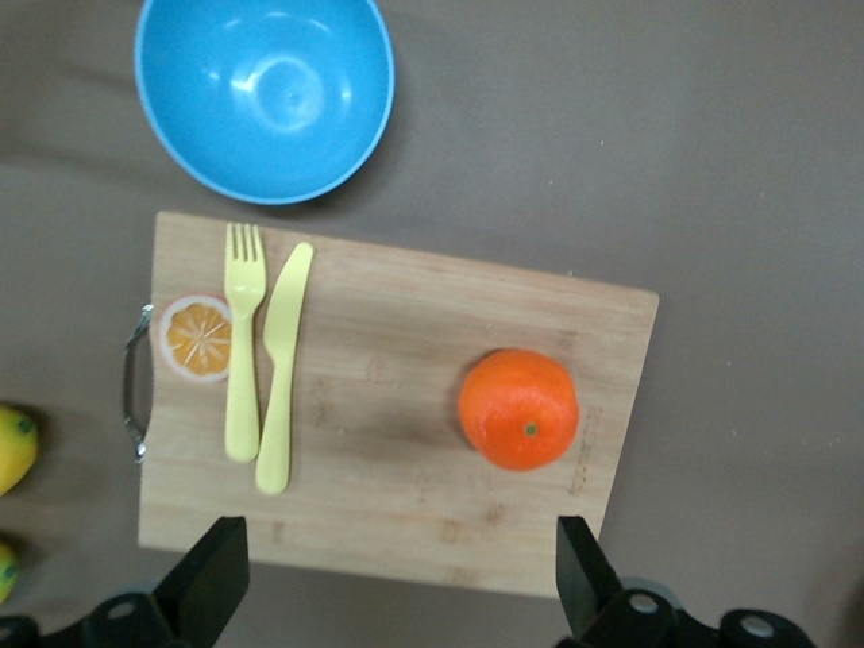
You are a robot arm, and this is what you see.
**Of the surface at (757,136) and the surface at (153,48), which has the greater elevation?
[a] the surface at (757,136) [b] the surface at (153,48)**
b

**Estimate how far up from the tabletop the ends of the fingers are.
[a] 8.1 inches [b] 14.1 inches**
a

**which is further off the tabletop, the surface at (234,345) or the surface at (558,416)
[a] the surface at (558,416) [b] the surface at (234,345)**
a

